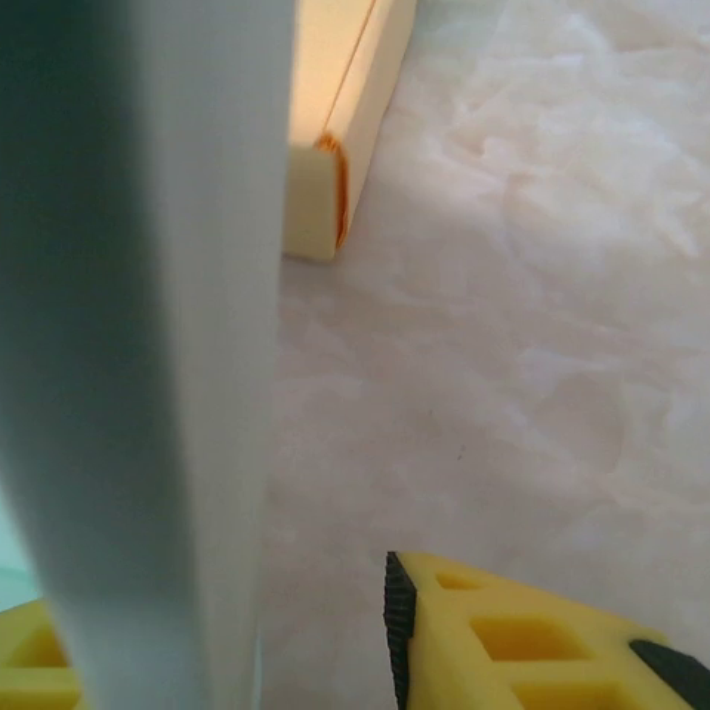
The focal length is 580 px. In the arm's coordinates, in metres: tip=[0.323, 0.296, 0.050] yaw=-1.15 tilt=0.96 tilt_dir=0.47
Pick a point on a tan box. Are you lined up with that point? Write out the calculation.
Tan box: pixel (351, 43)
Where the gripper would land if lowered vertically: (313, 608)
Gap right in the image: about 0.015 m
Gap up in the image: about 0.130 m
Image right, in the arm's axes = (cos(yaw), sin(yaw)) = (cos(-1.15), sin(-1.15)) = (0.408, -0.913)
Image up, in the arm's axes = (-sin(yaw), cos(yaw)) = (0.913, 0.408)
Move = gap right * image right + gap up * image up = 0.015 * (0.408, -0.913) + 0.130 * (0.913, 0.408) = (0.125, 0.039) m
Target = tip + move = (0.323, 0.296) + (0.125, 0.039) = (0.448, 0.335) m
Distance to move = sqrt(0.125^2 + 0.039^2) = 0.131 m
Lined up (within 0.02 m)? 0.131 >= 0.02, so no
